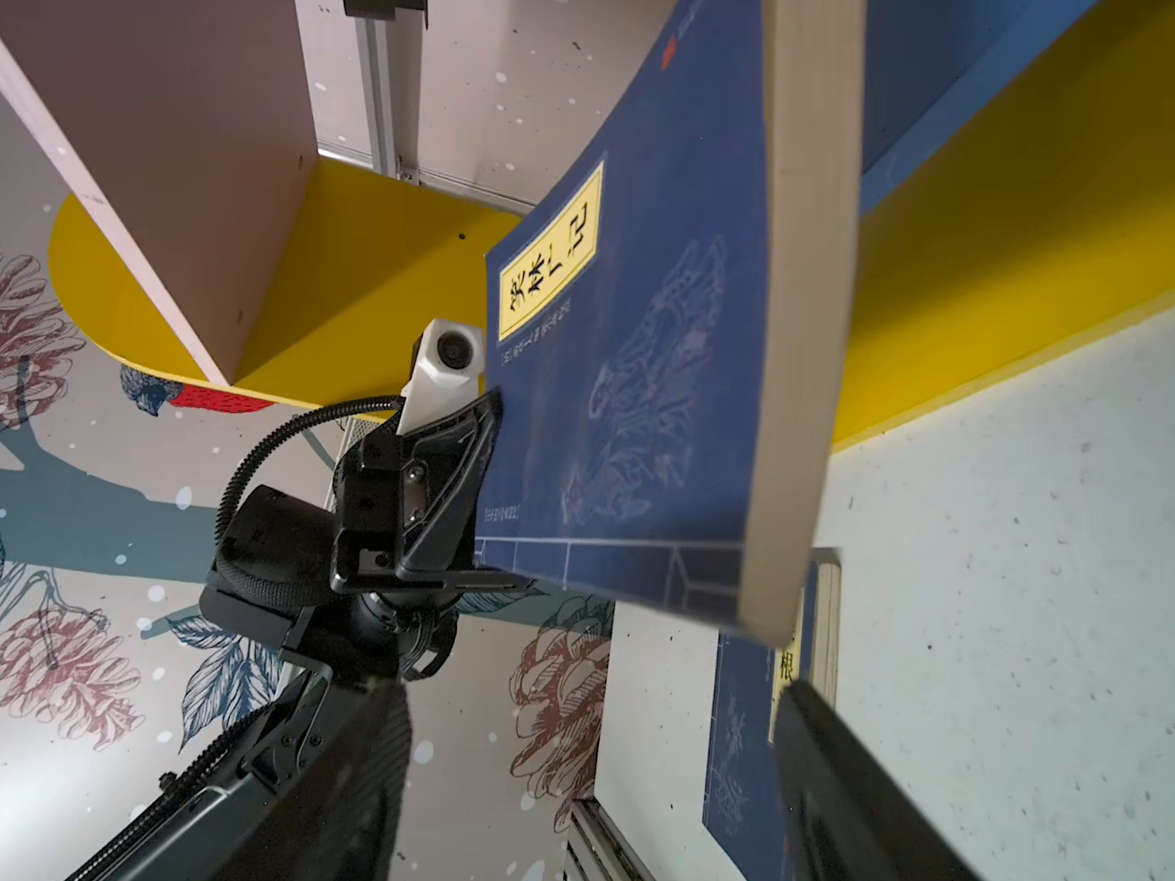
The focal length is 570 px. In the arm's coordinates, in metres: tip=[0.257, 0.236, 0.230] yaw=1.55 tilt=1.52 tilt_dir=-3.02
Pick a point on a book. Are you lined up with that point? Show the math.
Book: at (671, 282)
Where the gripper would land if lowered straight down: right of the image
Gap right in the image ≈ 0.048 m (as if seen from straight overhead; perspective puts the point's pixel left of the landing spot)
Gap up in the image ≈ 0.056 m
Image right, in the arm's axes = (cos(yaw), sin(yaw)) = (cos(1.55), sin(1.55)) = (0.021, 1.000)
Image up, in the arm's axes = (-sin(yaw), cos(yaw)) = (-1.000, 0.021)
Move = gap right × image right + gap up × image up = 0.048 × (0.021, 1.000) + 0.056 × (-1.000, 0.021) = (-0.055, 0.049) m
Target = tip + move = (0.257, 0.236) + (-0.055, 0.049) = (0.202, 0.285) m
Distance to move = √((-0.055)² + 0.049²) = 0.074 m
Lined up (within 0.02 m)? 0.074 ≥ 0.02, so no
